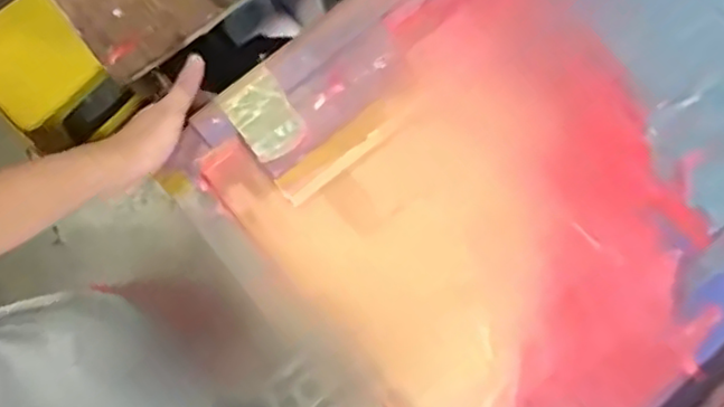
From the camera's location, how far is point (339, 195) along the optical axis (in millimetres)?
618

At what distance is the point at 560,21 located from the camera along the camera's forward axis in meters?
0.60

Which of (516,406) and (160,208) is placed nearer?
(516,406)

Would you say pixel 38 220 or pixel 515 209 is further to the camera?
pixel 515 209

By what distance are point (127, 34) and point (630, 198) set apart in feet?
1.52

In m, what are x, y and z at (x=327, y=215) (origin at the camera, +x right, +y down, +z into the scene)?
(-0.031, 0.009, 0.616)

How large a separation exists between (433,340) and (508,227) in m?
0.11

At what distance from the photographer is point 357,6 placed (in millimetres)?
588

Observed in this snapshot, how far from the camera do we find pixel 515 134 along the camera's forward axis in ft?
1.99

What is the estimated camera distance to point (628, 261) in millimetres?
617

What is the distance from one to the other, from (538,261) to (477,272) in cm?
5.3

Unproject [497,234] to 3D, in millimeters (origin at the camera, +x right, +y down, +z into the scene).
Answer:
(107, 23, 597)

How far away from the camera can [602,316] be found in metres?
0.61

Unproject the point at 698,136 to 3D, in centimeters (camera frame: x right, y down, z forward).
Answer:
(29.1, -6.0, 65.6)

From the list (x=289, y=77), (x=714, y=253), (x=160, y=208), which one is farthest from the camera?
(x=160, y=208)

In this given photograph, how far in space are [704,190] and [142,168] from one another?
47.6 centimetres

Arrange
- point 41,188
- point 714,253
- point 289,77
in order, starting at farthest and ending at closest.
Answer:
point 714,253, point 289,77, point 41,188

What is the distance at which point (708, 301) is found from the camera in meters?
0.62

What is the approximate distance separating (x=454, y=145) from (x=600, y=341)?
0.19 metres

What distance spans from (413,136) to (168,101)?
208 mm

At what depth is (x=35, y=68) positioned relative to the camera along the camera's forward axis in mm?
1298

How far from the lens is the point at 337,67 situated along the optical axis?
590 mm

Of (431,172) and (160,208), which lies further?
(160,208)
